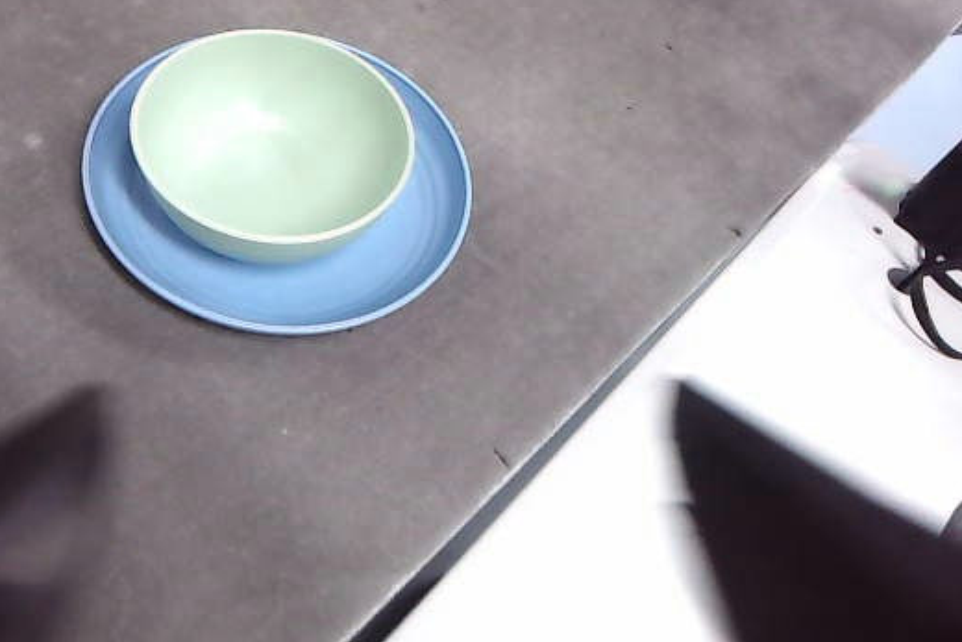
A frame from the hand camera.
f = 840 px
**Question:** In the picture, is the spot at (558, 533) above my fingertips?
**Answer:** No.

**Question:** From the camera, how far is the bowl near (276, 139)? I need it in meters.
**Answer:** The camera is 0.463 m from the bowl near (276, 139).

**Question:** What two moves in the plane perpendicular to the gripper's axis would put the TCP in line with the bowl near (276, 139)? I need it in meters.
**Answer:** The sideways and vertical offset from the gripper's axis to the bowl near (276, 139) is 0.064 m to the left and 0.059 m down.

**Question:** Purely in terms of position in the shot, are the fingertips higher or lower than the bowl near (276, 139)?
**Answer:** In the shot, the fingertips appear lower than the bowl near (276, 139).

